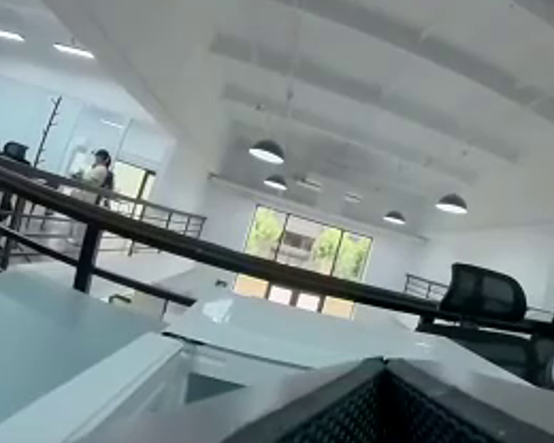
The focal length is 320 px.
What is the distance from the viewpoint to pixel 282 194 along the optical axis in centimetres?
579.3

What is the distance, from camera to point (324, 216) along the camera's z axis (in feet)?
18.481

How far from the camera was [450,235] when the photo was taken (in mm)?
5263

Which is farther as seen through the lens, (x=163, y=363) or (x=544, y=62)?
(x=544, y=62)

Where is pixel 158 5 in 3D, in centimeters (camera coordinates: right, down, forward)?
(-146.6, -235.9, 332.7)

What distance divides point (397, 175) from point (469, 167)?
136.9 centimetres

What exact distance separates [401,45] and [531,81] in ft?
5.539

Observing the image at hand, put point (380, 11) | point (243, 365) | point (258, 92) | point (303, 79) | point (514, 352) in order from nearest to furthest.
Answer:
point (243, 365) → point (514, 352) → point (380, 11) → point (303, 79) → point (258, 92)

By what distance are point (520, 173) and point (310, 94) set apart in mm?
3719

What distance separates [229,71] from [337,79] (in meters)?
1.763

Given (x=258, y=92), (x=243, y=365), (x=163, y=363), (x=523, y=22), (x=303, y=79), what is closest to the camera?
(x=163, y=363)

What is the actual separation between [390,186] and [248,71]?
3191 mm

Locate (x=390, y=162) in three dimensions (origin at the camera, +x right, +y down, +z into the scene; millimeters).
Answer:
(2041, -1089, 5570)

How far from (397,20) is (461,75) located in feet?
3.331

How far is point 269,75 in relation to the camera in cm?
470.4

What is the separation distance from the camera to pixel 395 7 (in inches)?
112.45

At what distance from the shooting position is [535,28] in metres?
2.090

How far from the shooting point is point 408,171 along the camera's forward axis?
5.571 meters

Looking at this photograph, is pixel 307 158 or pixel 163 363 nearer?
pixel 163 363

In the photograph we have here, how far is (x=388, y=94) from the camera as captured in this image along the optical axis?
14.176 ft

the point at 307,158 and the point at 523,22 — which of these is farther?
the point at 307,158

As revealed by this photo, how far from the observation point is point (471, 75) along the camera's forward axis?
311.0cm

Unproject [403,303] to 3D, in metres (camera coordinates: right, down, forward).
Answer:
(0.429, 0.296, 1.048)
